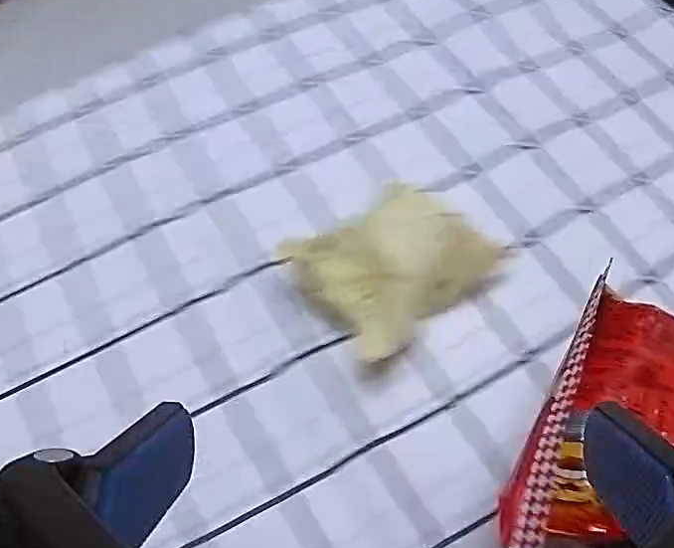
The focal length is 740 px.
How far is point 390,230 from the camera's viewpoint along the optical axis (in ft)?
0.940

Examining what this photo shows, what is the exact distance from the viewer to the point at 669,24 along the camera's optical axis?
425 millimetres

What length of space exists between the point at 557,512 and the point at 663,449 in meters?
0.100

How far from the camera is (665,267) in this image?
327 mm

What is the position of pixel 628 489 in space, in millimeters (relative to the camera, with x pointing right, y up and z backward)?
(47, -36, -112)

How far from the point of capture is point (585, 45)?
1.350 ft

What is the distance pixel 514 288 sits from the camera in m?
0.322

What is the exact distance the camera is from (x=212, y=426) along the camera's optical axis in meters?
0.289

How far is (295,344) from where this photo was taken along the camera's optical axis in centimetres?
30.9

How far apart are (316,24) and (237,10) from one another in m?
0.052

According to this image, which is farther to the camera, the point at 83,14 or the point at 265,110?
the point at 83,14

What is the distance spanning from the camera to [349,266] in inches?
11.35

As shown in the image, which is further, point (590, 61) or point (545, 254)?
point (590, 61)

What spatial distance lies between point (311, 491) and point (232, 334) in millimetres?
76

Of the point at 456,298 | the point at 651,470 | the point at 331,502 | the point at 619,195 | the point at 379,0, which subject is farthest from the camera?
the point at 379,0

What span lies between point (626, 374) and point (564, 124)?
0.661 ft

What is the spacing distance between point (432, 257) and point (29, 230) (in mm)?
197

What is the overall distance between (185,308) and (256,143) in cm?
9.9

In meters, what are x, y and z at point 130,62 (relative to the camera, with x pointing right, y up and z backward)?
(-0.120, 0.121, -0.407)

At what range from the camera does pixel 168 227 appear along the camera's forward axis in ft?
1.123

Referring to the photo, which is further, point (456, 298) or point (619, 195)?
point (619, 195)

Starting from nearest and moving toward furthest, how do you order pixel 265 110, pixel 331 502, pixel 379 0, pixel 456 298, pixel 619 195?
pixel 331 502
pixel 456 298
pixel 619 195
pixel 265 110
pixel 379 0

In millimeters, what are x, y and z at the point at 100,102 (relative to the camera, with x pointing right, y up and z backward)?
(-131, 92, -389)
